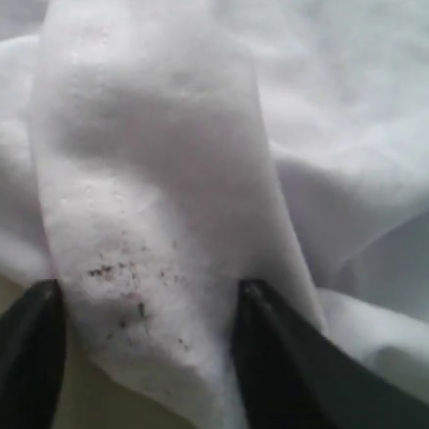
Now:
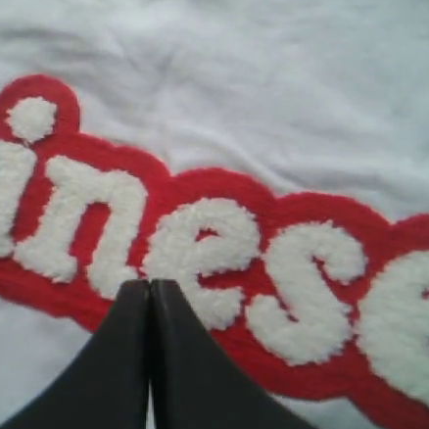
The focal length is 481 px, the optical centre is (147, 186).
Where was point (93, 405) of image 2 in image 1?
on the gripper
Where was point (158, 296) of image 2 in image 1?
on the gripper
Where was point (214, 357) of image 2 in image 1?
on the gripper
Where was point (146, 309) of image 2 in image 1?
on the gripper
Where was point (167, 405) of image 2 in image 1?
on the gripper
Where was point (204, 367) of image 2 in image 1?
on the gripper
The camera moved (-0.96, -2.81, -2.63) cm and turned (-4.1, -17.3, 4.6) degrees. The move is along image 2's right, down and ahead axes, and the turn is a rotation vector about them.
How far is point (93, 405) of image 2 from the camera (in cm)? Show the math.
In image 1: it moves with the camera, so can't triangulate
Estimated depth ≈ 6.7 cm
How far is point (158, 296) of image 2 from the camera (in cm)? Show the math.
In image 1: it moves with the camera, so can't triangulate
Estimated depth ≈ 10.4 cm
